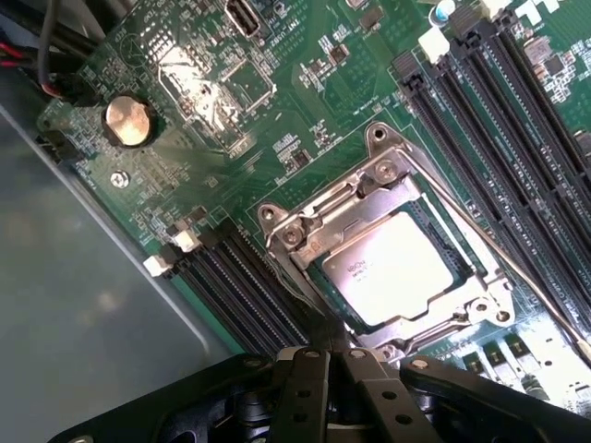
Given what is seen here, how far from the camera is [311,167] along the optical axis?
14.8cm

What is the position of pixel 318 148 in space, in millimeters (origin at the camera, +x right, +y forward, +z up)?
(9, 145, 31)

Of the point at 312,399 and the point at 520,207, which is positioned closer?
the point at 312,399

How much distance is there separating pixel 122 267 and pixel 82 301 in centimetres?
2.7

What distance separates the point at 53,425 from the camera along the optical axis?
109 mm

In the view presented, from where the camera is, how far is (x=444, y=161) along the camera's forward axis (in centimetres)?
13.6

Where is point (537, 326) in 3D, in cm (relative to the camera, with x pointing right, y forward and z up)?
(10.3, 15.3, -4.3)

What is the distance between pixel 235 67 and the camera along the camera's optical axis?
0.14 metres

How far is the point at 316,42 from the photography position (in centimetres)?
13.2

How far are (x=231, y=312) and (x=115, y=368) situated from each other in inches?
2.20

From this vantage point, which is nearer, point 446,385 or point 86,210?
point 446,385

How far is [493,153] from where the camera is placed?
13.2cm

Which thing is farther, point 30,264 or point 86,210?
point 86,210

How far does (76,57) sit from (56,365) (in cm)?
12.2

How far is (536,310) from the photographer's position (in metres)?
0.15

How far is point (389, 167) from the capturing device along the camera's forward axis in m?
0.14

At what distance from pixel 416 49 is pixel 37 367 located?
0.540ft
